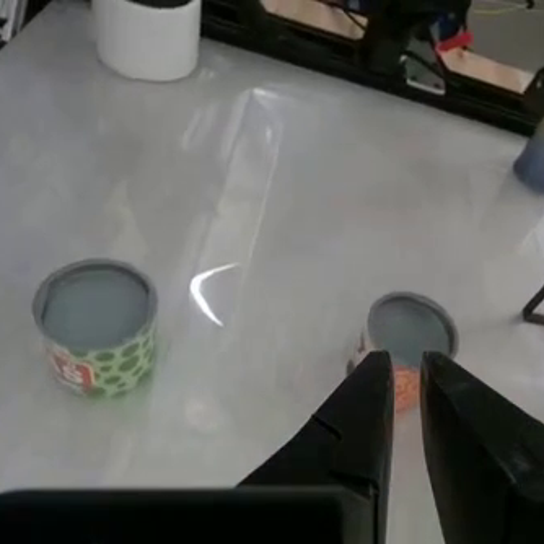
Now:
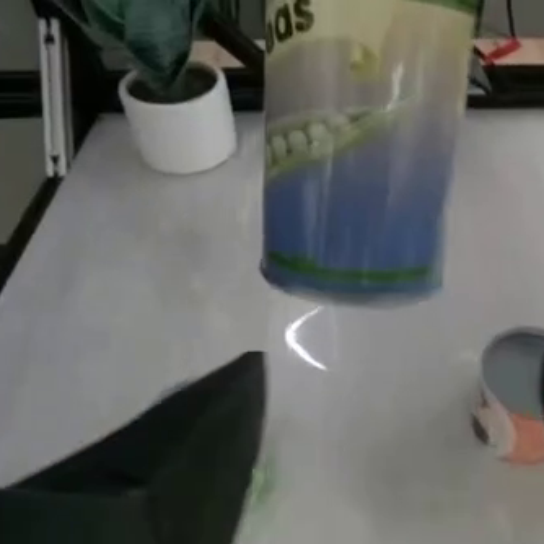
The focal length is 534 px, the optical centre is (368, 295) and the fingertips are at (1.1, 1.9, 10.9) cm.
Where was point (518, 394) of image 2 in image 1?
[395, 347]
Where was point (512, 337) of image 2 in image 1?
[401, 299]
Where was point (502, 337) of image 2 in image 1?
[392, 297]
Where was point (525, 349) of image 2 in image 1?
[409, 310]
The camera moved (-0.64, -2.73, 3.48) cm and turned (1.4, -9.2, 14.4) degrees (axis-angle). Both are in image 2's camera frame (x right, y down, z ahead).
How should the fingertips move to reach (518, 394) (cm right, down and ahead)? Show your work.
In image 1: (395, 347)
Lens distortion: small
With the camera's turn undone = (395, 347) rotated by (-1.4, 9.2, -14.4) degrees = (496, 342)
Shift in y = 342 − 394 = -52 px
Pixels from centre = 342 − 295 = 47 px
Depth = (focal length × move down − pixels from centre × move ahead) ÷ shift = (534 × (-2.73) − 47 × 3.48) ÷ (-52) = (-1457.82 − 163.56) ÷ (-52) = -1621.38 ÷ (-52) = 31.2 cm
Right of the camera = (x − centre x) × depth ÷ focal length = (518 − 368) × 31.2 ÷ 534 = 8.8 cm
Down from the camera = (y − centre y) × depth ÷ focal length = (394 − 295) × 31.2 ÷ 534 = 5.8 cm
From the fingertips = (right, down, depth) − fingertips = (8.8, 5.8, 31.2) − (1.1, 1.9, 10.9) = (7.7, 3.9, 20.3) cm
Between the fingers? no
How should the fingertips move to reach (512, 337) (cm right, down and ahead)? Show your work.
In image 1: (401, 299)
Lens distortion: small
With the camera's turn undone = (401, 299) rotated by (-1.4, 9.2, -14.4) degrees = (489, 293)
Shift in y = 293 − 337 = -44 px
Pixels from centre = 293 − 295 = -2 px
Depth = (focal length × move down − pixels from centre × move ahead) ÷ shift = (534 × (-2.73) − (-2) × 3.48) ÷ (-44) = (-1457.82 − (-6.96)) ÷ (-44) = -1450.86 ÷ (-44) = 33.0 cm
Right of the camera = (x − centre x) × depth ÷ focal length = (512 − 368) × 33.0 ÷ 534 = 8.9 cm
Down from the camera = (y − centre y) × depth ÷ focal length = (337 − 295) × 33.0 ÷ 534 = 2.6 cm
From the fingertips = (right, down, depth) − fingertips = (8.9, 2.6, 33.0) − (1.1, 1.9, 10.9) = (7.8, 0.7, 22.1) cm
Between the fingers? no
